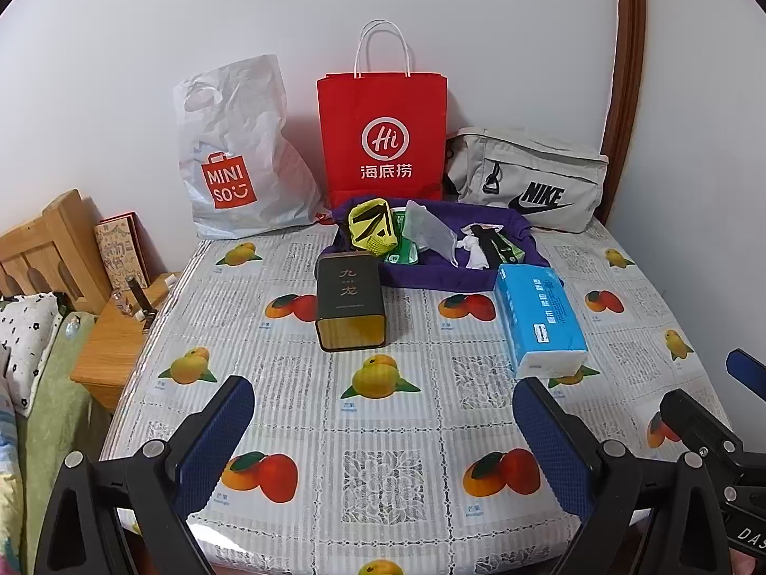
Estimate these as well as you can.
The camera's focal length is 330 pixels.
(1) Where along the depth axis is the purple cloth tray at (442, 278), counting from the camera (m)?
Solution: I'd estimate 0.467 m.
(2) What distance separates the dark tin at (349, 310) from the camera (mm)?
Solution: Estimated at 366 mm.
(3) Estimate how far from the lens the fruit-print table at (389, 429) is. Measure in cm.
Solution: Its depth is about 32.0 cm.
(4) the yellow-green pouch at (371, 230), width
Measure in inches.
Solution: roughly 2.9 in
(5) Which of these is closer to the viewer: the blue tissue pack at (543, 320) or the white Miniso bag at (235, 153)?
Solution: The blue tissue pack is closer to the camera.
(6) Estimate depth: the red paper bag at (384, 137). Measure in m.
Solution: Approximately 0.546 m.
